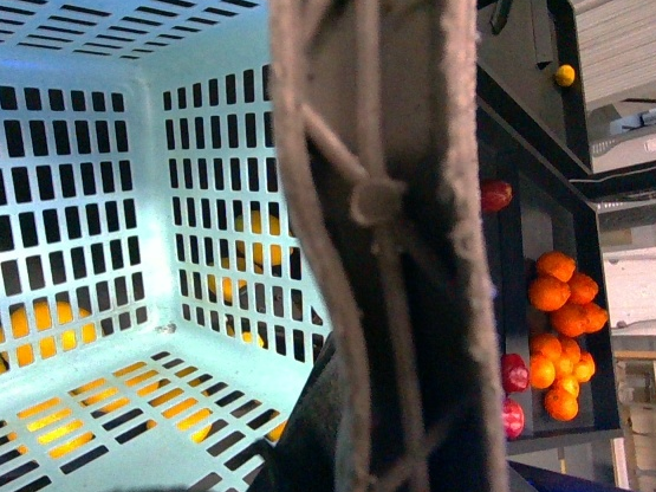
Operator: What depth does the camera see the spot at pixel (x=301, y=286) at (cm)? Digits only.
Robot: 28.7
Operator: Distance from camera to the spot at pixel (x=12, y=244): does it exceed 46 cm? Write 1 for yes and 0 for no.
Robot: 0
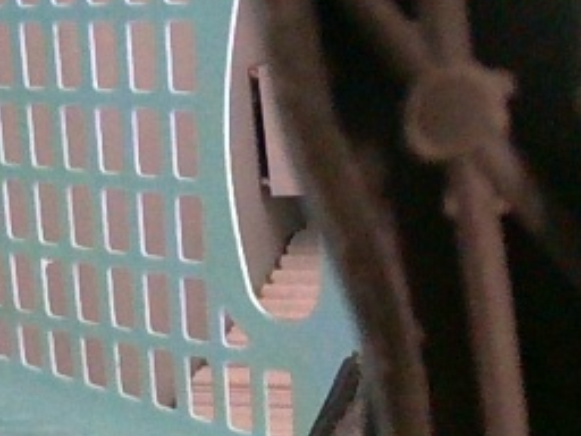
Operator: What depth does the camera see the spot at pixel (x=157, y=46) at (cm)? Digits only.
Robot: 27.9
Operator: Distance from camera to the spot at pixel (x=105, y=157): does it exceed 10 cm? Write 1 for yes and 0 for no.
Robot: 1
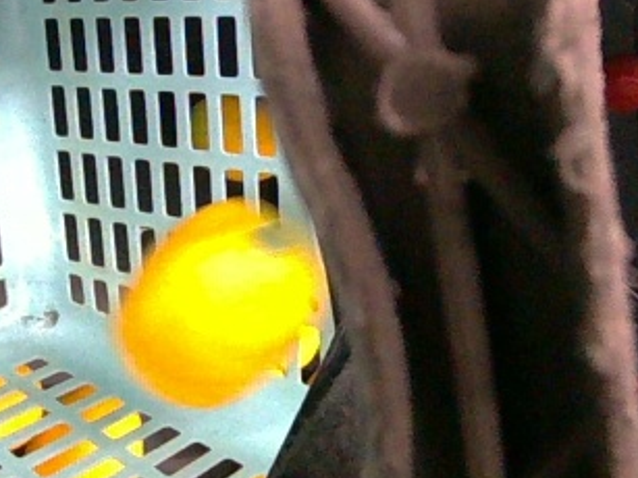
Operator: What depth does the camera see the spot at pixel (x=175, y=414) at (cm)? Digits only.
Robot: 32.2
Operator: Distance from camera to the spot at pixel (x=42, y=429): does it exceed 20 cm? Write 1 for yes and 0 for no.
Robot: 1
